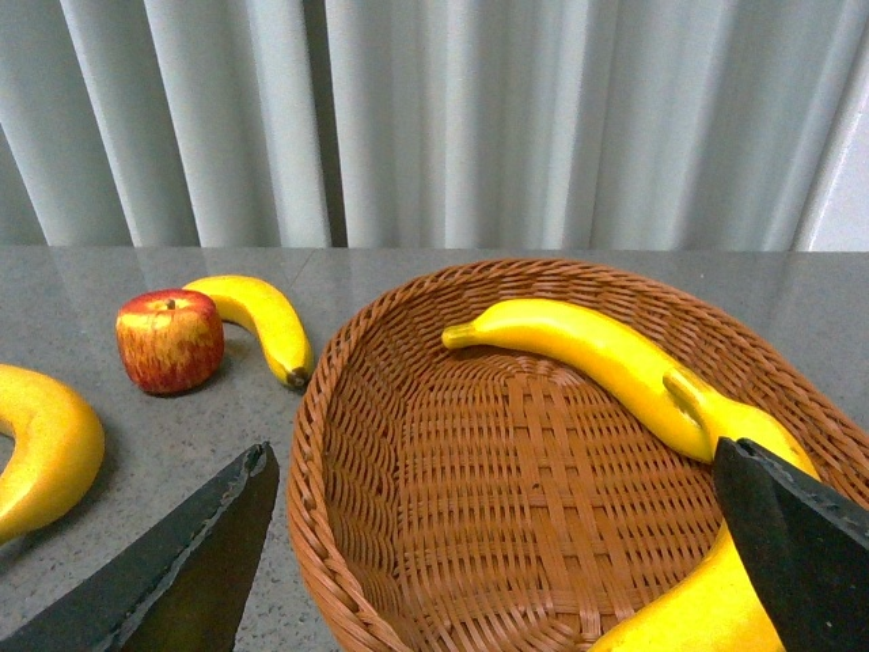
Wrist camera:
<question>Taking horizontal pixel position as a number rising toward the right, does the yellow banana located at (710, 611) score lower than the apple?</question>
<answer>No.</answer>
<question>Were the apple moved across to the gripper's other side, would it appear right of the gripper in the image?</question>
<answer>Yes.</answer>
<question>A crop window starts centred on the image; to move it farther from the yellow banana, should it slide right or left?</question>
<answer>Left.</answer>
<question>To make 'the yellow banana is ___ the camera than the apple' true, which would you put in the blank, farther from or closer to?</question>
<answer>Closer to.</answer>
